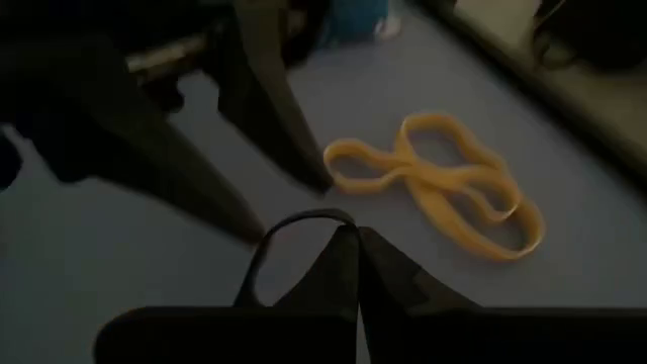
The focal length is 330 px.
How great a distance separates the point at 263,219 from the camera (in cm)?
23.9

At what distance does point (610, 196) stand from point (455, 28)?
0.24 meters

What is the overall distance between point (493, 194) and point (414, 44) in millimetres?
214

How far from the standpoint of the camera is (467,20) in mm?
383

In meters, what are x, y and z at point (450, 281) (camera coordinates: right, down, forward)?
(0.083, 0.065, 0.218)

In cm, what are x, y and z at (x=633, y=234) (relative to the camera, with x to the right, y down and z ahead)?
(23.2, 3.8, 24.6)

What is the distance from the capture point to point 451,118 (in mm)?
289

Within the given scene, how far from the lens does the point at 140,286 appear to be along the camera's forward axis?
0.681ft

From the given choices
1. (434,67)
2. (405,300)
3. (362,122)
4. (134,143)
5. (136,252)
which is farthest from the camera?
(434,67)

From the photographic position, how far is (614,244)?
24.0 centimetres

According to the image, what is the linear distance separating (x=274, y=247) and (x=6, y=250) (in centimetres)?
17.8

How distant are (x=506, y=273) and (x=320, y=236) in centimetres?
13.0

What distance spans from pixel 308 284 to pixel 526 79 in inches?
14.21

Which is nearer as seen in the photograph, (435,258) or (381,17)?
(435,258)

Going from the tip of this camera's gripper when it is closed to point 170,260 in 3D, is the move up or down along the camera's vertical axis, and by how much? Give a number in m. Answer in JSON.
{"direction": "down", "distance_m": 0.032}

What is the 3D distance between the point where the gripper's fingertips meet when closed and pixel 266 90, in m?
0.07

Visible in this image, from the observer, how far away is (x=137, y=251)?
221 millimetres

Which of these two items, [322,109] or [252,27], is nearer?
[252,27]

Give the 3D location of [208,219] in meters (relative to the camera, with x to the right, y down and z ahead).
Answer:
(-0.039, 0.012, 0.110)

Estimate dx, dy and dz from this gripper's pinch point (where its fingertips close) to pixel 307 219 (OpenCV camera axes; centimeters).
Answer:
(-2.4, 0.8, 13.2)

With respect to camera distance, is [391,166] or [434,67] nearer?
[391,166]

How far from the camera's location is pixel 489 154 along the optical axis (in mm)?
268

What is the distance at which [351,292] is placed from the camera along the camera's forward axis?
0.06m

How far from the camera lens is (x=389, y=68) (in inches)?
13.89

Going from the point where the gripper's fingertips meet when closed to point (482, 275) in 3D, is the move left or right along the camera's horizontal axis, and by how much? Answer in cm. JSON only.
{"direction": "right", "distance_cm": 9.5}

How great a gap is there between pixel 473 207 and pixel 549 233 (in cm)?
5.9

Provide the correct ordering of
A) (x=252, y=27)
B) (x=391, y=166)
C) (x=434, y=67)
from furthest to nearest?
(x=434, y=67) → (x=391, y=166) → (x=252, y=27)
